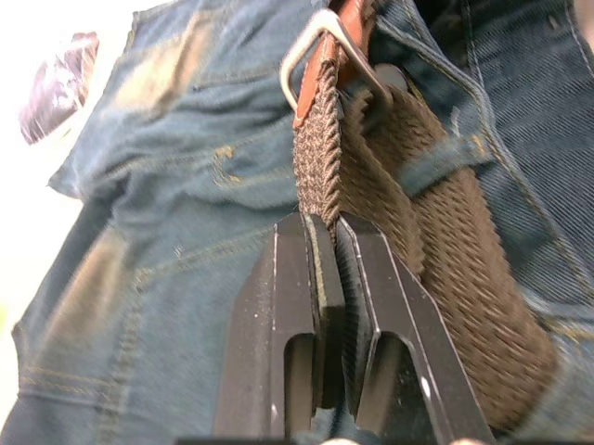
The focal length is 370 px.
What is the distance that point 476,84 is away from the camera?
0.169m

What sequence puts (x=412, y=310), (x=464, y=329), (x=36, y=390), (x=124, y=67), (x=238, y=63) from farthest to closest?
(x=124, y=67), (x=238, y=63), (x=36, y=390), (x=464, y=329), (x=412, y=310)

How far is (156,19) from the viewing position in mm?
463

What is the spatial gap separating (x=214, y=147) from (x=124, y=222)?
0.097 metres

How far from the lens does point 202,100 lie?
326mm

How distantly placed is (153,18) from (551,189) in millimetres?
505

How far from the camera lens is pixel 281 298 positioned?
63mm

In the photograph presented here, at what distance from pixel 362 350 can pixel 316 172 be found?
5.4 centimetres

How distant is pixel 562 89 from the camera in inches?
6.33

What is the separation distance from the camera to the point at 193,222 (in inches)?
10.49

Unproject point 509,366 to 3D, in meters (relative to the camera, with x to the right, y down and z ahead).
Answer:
(0.061, 0.042, 0.104)

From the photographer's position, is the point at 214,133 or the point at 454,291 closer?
the point at 454,291

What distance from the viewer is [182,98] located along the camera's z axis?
0.348 m

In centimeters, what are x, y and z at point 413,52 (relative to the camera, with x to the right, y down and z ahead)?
(5.3, -7.8, 16.5)

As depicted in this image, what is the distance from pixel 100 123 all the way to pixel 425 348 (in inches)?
18.38

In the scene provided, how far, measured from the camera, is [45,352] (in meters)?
0.243

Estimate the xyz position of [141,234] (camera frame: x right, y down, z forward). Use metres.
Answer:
(-0.123, 0.009, 0.287)

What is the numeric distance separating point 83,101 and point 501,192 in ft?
1.856

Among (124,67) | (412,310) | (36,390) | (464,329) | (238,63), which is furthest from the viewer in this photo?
(124,67)

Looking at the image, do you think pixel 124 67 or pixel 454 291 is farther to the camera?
pixel 124 67

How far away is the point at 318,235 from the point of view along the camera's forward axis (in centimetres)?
7.9

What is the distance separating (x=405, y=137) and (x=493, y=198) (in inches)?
1.93

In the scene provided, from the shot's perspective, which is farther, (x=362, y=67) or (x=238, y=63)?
(x=238, y=63)
